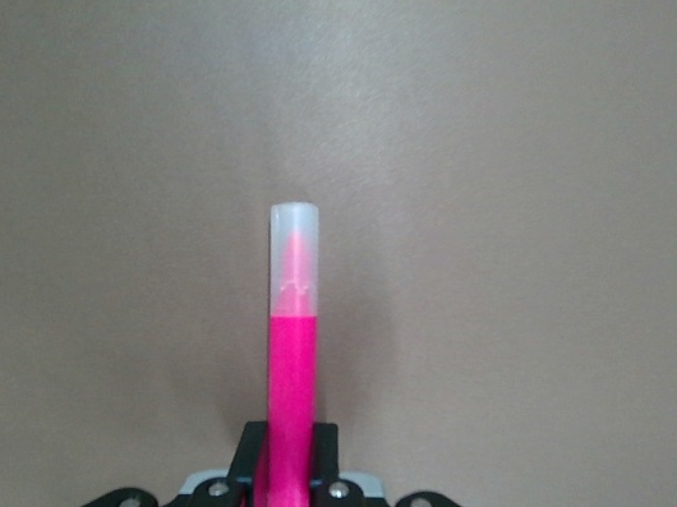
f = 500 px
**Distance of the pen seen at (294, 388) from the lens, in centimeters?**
The pen seen at (294, 388) sits about 14.8 centimeters away.

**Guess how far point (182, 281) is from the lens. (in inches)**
6.4 inches from the camera.

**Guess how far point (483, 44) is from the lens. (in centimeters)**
Point (483, 44) sits about 17.6 centimeters away.

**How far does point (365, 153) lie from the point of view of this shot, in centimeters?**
Around 17.0 centimeters.

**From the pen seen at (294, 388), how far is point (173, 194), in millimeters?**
About 75 millimeters, straight-line.

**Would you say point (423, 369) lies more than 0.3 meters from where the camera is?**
Nope.

